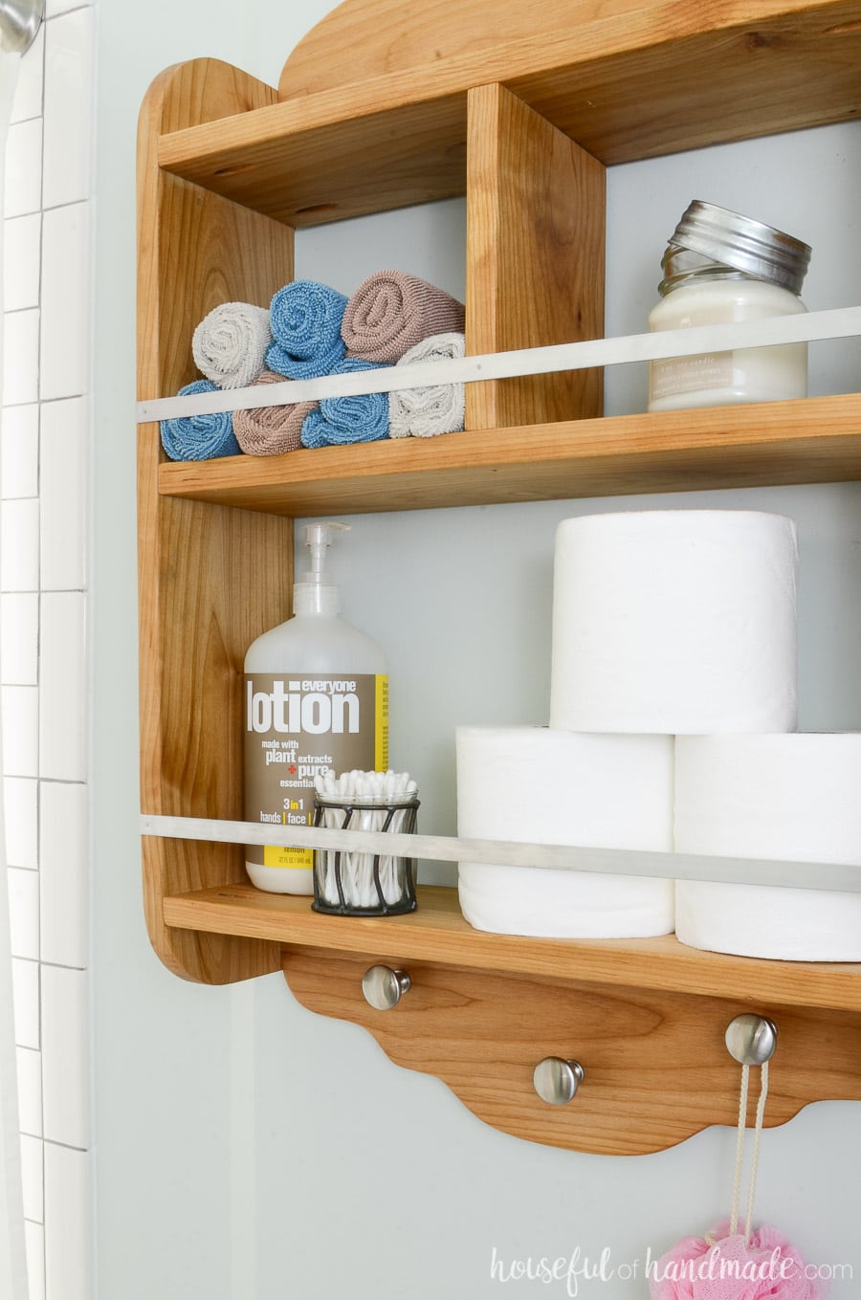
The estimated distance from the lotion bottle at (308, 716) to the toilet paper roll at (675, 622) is 24cm.
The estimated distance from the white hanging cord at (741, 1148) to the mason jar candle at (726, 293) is 45cm.
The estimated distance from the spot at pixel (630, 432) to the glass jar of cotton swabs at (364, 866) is 28cm.
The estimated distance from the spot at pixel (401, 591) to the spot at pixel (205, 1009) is 31cm.
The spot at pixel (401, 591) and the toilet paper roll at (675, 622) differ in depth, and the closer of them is the toilet paper roll at (675, 622).
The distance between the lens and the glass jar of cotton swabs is 100cm.
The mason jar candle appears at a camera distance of 91cm.
